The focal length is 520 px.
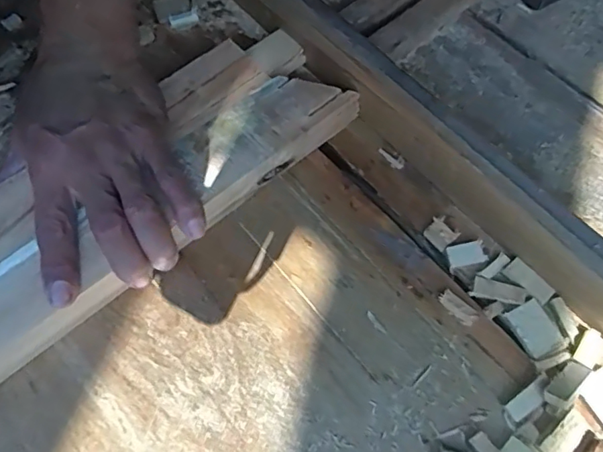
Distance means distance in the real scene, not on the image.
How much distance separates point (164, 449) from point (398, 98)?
0.843 ft

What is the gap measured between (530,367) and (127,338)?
251mm

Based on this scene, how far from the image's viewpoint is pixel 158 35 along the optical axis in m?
0.438

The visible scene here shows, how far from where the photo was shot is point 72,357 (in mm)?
335

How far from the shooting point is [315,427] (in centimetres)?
30.4

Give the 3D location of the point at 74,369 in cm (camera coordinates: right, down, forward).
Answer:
(-14.0, 8.9, 33.1)

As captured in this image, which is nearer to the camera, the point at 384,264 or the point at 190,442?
the point at 190,442

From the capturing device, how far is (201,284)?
347 mm

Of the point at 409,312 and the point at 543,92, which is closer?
the point at 409,312

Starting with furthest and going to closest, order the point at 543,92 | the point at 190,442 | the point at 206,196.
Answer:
the point at 543,92
the point at 206,196
the point at 190,442

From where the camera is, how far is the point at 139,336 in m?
0.336

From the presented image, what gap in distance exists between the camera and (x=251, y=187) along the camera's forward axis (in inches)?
14.18

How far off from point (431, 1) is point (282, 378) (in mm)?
315

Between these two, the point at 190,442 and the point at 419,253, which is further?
the point at 419,253

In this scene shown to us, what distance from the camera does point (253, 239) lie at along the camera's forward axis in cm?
35.9

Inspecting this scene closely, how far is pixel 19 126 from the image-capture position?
325mm

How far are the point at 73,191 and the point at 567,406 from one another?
0.314 m

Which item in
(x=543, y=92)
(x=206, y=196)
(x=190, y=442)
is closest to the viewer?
(x=190, y=442)

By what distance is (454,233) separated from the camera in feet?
1.107

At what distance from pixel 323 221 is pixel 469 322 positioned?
117mm

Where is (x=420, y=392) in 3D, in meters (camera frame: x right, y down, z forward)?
(0.071, 0.100, 0.307)

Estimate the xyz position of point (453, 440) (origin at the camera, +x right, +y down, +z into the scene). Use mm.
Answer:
(88, 124, 293)

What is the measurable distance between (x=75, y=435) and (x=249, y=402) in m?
0.103
